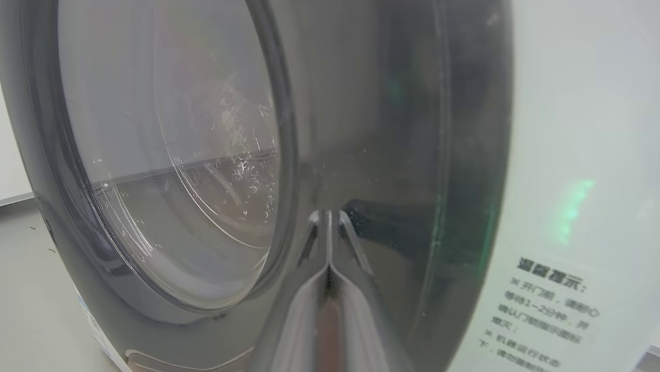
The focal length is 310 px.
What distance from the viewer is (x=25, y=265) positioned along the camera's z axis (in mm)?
719

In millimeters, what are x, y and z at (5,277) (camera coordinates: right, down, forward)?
(-787, 222, 670)

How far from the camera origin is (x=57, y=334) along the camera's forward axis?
559 millimetres

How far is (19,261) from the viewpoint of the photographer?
0.73 meters

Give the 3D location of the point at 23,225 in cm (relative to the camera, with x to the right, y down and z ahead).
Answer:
(-94.4, 12.2, 86.8)

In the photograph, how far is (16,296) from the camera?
626 mm

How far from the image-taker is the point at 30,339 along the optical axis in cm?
53.7

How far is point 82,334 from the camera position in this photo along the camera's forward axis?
57.3cm

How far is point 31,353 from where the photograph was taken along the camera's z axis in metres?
0.51

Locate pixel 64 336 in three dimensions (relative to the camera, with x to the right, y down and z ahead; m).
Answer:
(-0.526, 0.299, 0.559)

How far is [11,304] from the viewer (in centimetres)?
60.3

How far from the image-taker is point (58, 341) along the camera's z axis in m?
0.55
